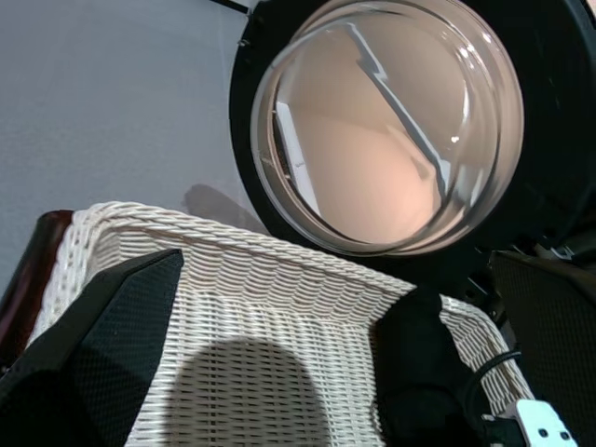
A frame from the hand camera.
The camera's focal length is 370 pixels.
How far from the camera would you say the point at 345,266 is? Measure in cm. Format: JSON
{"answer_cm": 29.1}
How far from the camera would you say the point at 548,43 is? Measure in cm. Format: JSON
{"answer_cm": 27.7}
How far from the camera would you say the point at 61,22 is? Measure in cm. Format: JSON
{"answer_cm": 91.2}
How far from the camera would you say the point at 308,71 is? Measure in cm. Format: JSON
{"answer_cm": 36.9}
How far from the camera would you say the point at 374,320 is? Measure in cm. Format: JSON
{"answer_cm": 33.9}
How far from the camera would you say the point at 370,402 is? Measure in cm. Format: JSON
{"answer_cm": 31.1}
